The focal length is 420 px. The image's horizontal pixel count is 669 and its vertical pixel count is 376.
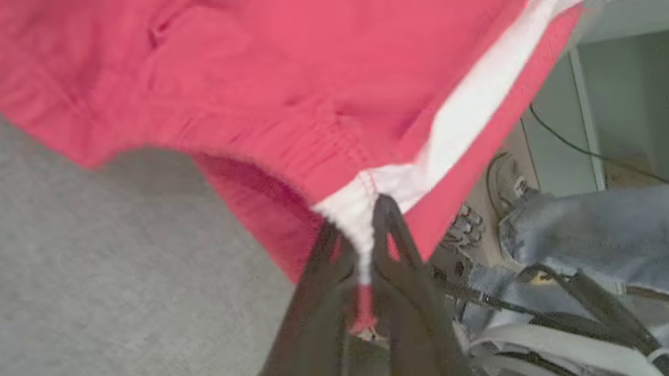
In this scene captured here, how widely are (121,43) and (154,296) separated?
0.333 ft

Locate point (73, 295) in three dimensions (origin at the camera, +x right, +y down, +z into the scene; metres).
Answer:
(-0.096, 0.040, 0.161)

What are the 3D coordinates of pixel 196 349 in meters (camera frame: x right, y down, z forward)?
(-0.064, 0.075, 0.201)

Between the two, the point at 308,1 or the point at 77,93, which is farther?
the point at 308,1

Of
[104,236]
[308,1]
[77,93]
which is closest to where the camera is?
[77,93]

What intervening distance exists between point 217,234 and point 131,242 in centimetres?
3.6

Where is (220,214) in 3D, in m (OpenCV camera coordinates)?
(-0.051, 0.012, 0.192)

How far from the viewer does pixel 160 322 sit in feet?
0.61

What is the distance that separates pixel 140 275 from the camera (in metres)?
0.17

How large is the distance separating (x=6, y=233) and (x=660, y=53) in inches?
43.35

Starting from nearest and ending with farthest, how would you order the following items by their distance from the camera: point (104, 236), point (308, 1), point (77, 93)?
1. point (77, 93)
2. point (104, 236)
3. point (308, 1)

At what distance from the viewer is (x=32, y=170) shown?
14.6 centimetres

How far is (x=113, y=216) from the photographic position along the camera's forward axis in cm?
16.5

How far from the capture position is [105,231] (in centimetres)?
16.4

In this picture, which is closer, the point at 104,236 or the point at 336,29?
the point at 104,236

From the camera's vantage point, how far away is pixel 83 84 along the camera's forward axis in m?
0.14

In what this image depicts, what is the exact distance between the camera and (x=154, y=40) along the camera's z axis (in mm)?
147

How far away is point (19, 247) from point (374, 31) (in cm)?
16.7

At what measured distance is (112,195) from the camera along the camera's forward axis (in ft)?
0.54

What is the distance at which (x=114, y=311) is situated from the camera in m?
0.17

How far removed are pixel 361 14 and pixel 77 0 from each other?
0.382 ft

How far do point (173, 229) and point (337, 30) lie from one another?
113 millimetres
